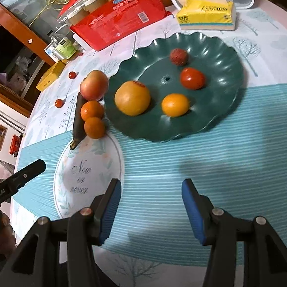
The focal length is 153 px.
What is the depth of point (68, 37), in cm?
49.6
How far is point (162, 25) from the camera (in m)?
0.352
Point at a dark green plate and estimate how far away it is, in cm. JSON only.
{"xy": [222, 53], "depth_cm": 20.1}
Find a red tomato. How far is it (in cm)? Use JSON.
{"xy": [192, 78], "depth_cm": 19.3}
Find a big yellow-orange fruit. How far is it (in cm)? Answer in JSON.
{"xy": [132, 98], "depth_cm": 20.8}
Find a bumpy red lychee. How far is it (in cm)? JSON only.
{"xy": [178, 57], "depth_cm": 22.0}
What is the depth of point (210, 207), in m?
0.082
